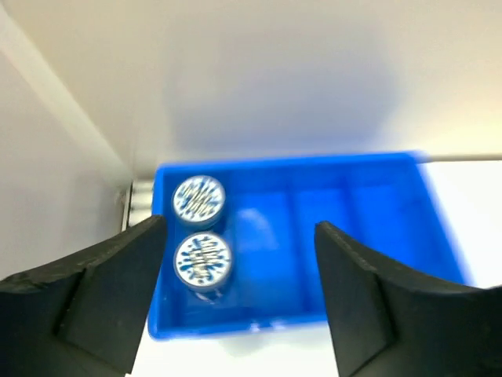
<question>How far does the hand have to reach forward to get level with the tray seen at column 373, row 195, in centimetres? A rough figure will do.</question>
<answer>Something like 21 centimetres.</answer>
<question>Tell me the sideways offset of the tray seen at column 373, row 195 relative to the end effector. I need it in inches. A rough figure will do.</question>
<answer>For the tray seen at column 373, row 195: 7 inches to the right.</answer>
